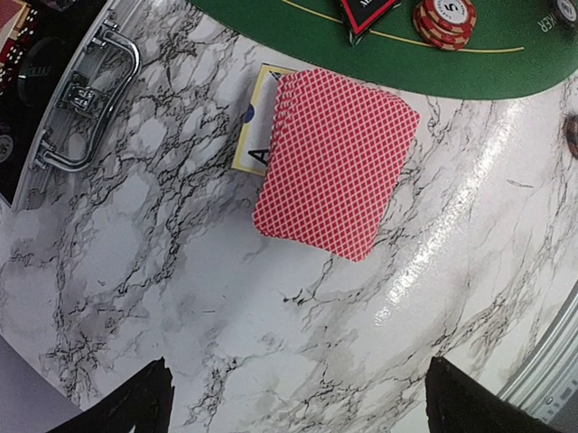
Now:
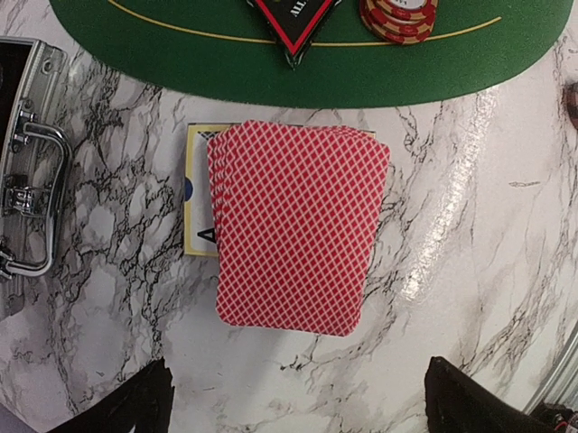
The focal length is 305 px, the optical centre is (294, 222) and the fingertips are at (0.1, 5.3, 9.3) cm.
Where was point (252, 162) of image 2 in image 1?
[314, 99]
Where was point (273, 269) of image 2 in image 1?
[312, 187]
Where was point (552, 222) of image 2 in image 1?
[539, 224]
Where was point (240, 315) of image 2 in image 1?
[273, 223]
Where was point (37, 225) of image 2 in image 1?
[82, 128]
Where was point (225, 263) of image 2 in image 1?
[272, 175]
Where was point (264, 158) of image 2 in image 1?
[324, 98]
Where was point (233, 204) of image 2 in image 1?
[291, 127]
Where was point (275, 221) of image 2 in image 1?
[323, 148]
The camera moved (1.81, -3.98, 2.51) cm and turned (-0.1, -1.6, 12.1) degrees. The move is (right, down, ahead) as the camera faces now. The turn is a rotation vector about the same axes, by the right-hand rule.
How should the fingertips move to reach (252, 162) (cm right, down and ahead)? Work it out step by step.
Same point in image 1: (314, 99)
Lens distortion: too large to triangulate
Estimated depth ≈ 12.2 cm
Right of the camera = (x − centre x) × depth ÷ focal length = (252 − 294) × 12.2 ÷ 305 = -1.7 cm
Down from the camera = (y − centre y) × depth ÷ focal length = (162 − 222) × 12.2 ÷ 305 = -2.4 cm
From the fingertips = (right, down, depth) − fingertips = (-1.7, -2.4, 12.2) − (0.1, 5.3, 9.3) = (-1.8, -7.7, 2.9) cm
Would the fingertips close on that exact spot? no
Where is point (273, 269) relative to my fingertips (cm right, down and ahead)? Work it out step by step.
Same point in image 1: (312, 187)
Lens distortion: small
With the camera's turn undone = (312, 187) rotated by (0.1, 1.6, -12.1) degrees = (313, 183)
Disparity in y = 183 − 269 = -86 px
Pixels from centre = 183 − 222 = -39 px
Depth = (focal length × move down − pixels from centre × move ahead) ÷ disparity = (305 × (-3.98) − (-39) × 2.51) ÷ (-86) = (-1213.9 − (-97.89)) ÷ (-86) = -1116.01 ÷ (-86) = 13.0 cm
Right of the camera = (x − centre x) × depth ÷ focal length = (273 − 294) × 13.0 ÷ 305 = -0.9 cm
Down from the camera = (y − centre y) × depth ÷ focal length = (269 − 222) × 13.0 ÷ 305 = 2.0 cm
From the fingertips = (right, down, depth) − fingertips = (-0.9, 2.0, 13.0) − (0.1, 5.3, 9.3) = (-1.0, -3.3, 3.7) cm
Would the fingertips close on that exact spot? no
